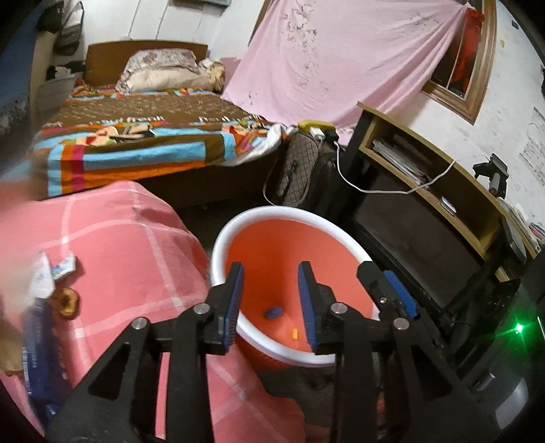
Is the spot at pixel 285,103 more than 2700 millimetres from where the picture was taken?
A: No
B: Yes
A: No
depth of the orange bin at 238,224
A: 919 millimetres
B: 320 millimetres
C: 542 millimetres
B: 320 millimetres
How far into the scene is the spot at pixel 433,197, counting from the camera?
A: 129 millimetres
B: 485 millimetres
C: 939 millimetres
D: 250 millimetres
B: 485 millimetres
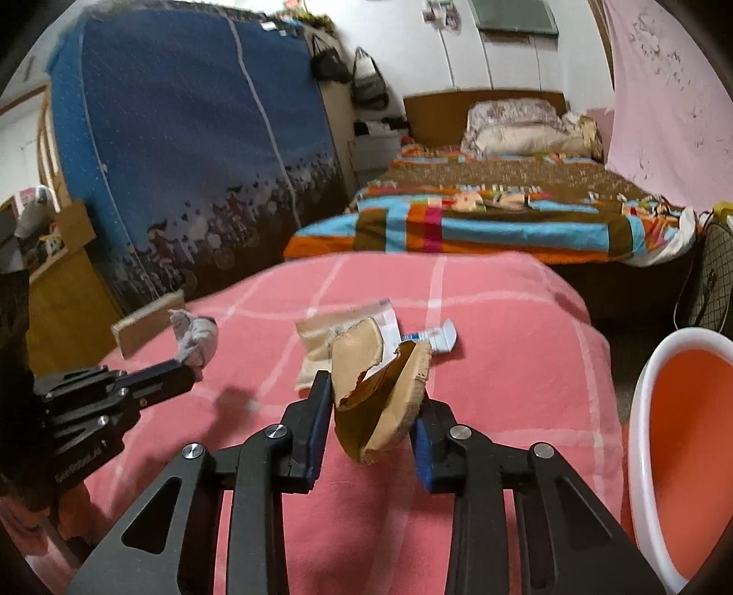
Is the spot at pixel 226,153 more than 570 millimetres from where the picture was taken?
A: No
B: Yes
B: Yes
depth of the folded cardboard scrap at 380,394
A: 98 millimetres
B: 301 millimetres
C: 172 millimetres
D: 529 millimetres
A: 98 millimetres
How far into the scene is the spot at pixel 338,264, counting from the camera?
A: 570 millimetres
B: 303 millimetres
B: 303 millimetres
